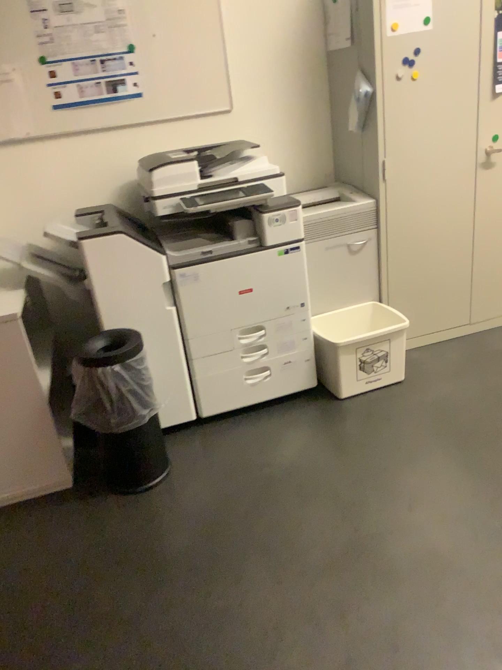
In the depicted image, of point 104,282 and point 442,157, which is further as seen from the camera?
point 442,157

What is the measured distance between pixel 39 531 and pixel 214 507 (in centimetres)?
66

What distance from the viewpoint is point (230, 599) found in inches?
65.2

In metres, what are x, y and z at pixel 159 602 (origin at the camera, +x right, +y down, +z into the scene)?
(-0.27, 0.83, 1.68)

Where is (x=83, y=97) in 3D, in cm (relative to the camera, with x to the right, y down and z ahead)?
(-75, -104, 250)

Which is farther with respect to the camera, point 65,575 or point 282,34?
point 282,34

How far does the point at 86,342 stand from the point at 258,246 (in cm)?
79

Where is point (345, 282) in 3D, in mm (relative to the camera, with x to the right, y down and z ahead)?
(470, -222, 2723)

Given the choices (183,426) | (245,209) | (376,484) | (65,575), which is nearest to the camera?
(65,575)

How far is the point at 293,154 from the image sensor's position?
2.88 metres

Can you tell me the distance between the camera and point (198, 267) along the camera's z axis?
223 centimetres

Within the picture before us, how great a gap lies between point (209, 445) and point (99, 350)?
663 millimetres

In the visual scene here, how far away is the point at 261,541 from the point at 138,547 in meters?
0.42

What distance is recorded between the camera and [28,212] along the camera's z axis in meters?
2.63

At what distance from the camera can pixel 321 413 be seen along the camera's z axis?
250 cm

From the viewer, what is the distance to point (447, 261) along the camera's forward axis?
280 centimetres

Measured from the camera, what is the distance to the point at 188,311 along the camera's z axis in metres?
2.29

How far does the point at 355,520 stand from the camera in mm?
1877

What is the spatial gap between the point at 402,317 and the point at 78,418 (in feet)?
5.48

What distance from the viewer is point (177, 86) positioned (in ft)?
8.54

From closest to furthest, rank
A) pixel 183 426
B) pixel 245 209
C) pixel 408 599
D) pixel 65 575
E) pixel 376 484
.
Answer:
1. pixel 408 599
2. pixel 65 575
3. pixel 376 484
4. pixel 245 209
5. pixel 183 426

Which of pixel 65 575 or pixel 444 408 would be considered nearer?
pixel 65 575

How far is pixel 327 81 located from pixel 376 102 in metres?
0.42
